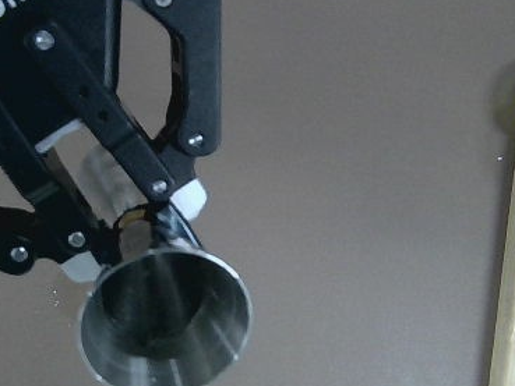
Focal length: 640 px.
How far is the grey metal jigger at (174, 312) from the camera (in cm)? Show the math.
Physical size ≈ 4.6 cm
Edges: (101, 277), (243, 345)
Size in pixels = √((243 - 101)² + (345 - 277)²) = 157 px
Depth = focal length · physical size / size in pixels = 640 · 4.6 / 157 = 18.8 cm
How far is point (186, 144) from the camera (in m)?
0.21
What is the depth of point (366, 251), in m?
0.44
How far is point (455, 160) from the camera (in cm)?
45.0
